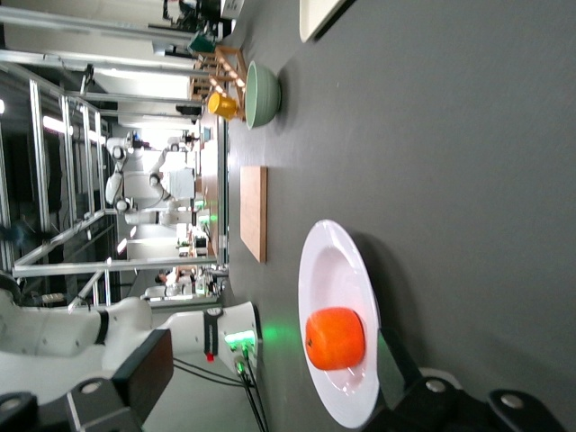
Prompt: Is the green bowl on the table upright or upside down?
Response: The green bowl is upside down.

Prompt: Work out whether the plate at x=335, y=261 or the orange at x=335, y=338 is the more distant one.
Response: plate

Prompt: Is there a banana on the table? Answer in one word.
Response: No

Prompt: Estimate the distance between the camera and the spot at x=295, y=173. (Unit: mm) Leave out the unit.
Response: 619

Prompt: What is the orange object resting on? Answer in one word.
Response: Plate

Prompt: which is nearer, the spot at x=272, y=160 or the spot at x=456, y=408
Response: spot at x=456, y=408

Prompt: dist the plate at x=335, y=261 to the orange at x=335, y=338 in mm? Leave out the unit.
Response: 98

